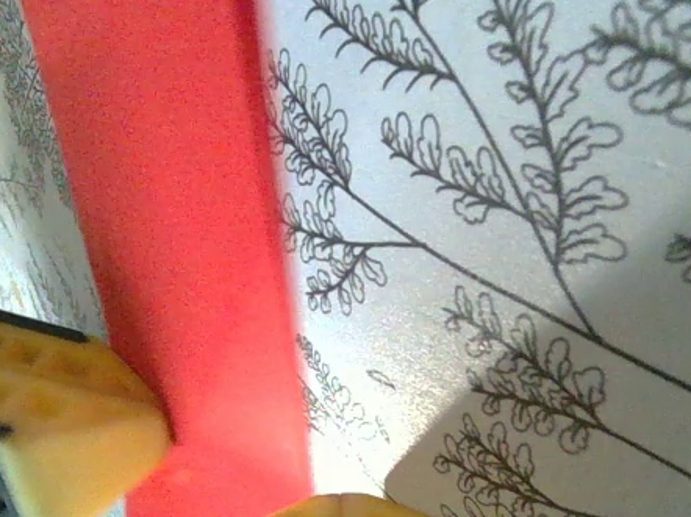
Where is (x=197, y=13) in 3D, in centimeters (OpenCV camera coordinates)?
(-2.0, -3.4, 8.6)

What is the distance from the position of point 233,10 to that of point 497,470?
0.064m

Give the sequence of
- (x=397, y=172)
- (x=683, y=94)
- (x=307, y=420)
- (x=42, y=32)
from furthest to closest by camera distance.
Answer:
1. (x=42, y=32)
2. (x=307, y=420)
3. (x=397, y=172)
4. (x=683, y=94)

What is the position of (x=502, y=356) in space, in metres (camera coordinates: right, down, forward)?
(0.016, 0.010, 0.061)

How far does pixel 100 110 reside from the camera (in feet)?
0.415

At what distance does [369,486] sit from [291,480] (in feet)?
0.077

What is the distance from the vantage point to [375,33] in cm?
6.2

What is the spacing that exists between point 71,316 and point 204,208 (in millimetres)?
136

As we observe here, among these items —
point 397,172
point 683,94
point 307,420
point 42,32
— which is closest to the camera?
point 683,94

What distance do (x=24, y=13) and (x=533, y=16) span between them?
0.472 ft

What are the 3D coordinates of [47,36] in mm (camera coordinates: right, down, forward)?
(-68, -51, 141)

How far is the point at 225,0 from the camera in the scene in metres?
0.079

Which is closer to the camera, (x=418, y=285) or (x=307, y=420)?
(x=418, y=285)

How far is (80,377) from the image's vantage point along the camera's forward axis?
15.6 centimetres

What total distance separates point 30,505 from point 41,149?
99 millimetres

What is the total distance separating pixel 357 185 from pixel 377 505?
4.4cm

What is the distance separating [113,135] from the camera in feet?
0.411

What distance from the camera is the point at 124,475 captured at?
0.489ft

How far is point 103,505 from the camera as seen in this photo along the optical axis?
5.81 inches

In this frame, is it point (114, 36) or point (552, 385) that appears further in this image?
point (114, 36)

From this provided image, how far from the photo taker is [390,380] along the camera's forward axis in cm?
7.7

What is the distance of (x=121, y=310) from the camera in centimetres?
15.8

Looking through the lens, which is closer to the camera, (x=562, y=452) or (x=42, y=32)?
(x=562, y=452)
